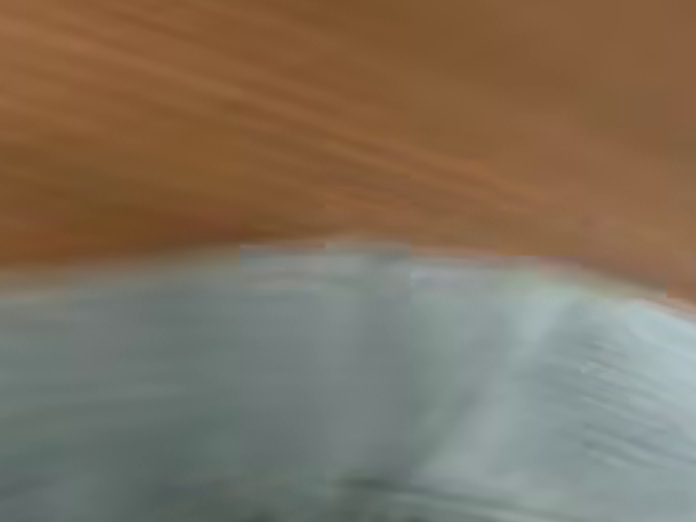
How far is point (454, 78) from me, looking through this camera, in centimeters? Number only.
16.7
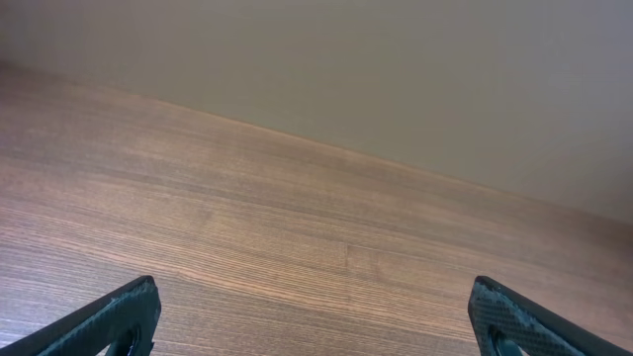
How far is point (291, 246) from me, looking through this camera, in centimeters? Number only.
35.5
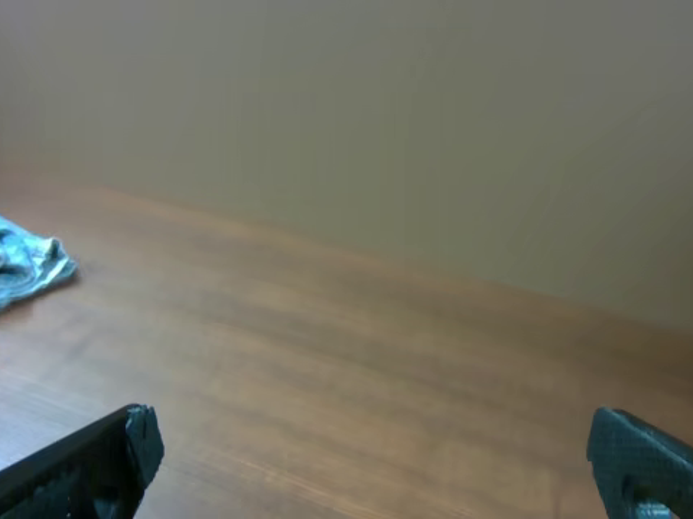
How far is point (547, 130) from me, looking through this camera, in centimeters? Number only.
51.8
